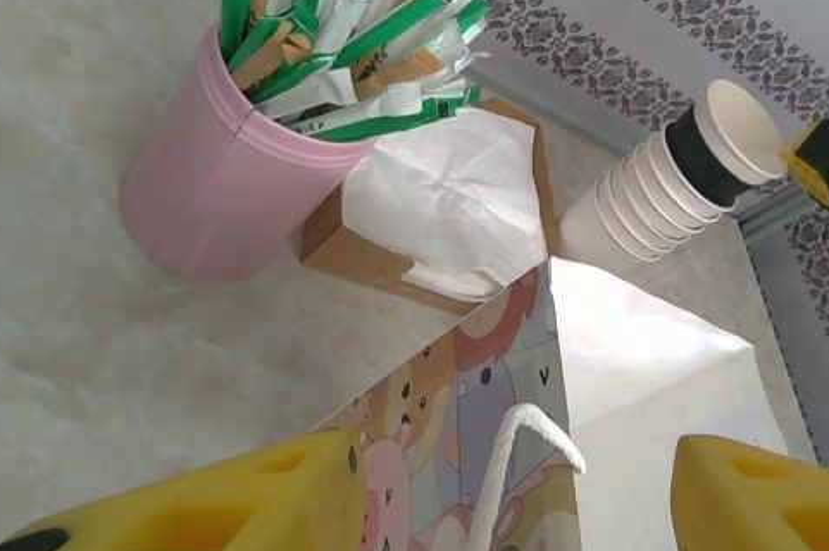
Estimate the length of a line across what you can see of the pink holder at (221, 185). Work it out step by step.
Actual size ≈ 9.4 cm
Edges: (157, 125), (297, 226)
Size in pixels = sqrt((297 - 157)^2 + (226 - 125)^2) = 173 px
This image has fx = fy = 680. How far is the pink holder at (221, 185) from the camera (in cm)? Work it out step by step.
Distance = focal length * actual size / size in pixels = 680 * 9.4 / 173 = 36.9 cm
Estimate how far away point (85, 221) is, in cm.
39.7
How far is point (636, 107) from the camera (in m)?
0.865
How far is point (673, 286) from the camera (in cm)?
80.7
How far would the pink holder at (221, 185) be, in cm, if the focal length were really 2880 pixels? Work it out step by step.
Distance = focal length * actual size / size in pixels = 2880 * 9.4 / 173 = 156.5 cm
